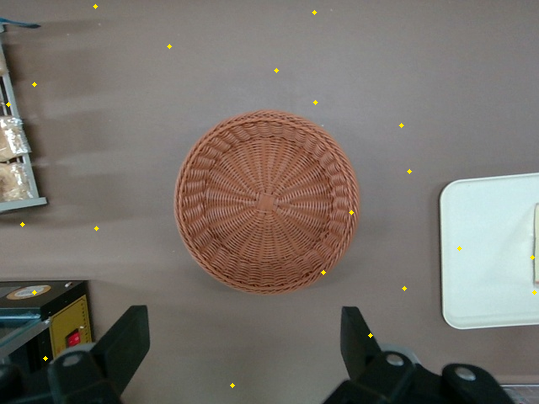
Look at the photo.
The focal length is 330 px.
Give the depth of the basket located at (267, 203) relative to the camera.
about 55.6 cm
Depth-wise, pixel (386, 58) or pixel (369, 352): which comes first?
pixel (369, 352)
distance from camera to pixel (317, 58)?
about 53.1 cm
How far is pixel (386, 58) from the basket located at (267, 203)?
about 30.6 cm
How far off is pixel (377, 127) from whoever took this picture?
about 54.1 cm
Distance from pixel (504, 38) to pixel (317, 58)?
about 29.2 cm
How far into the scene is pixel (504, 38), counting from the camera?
about 51.2 cm
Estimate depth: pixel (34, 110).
about 56.8 cm
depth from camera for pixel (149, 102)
about 55.5 cm
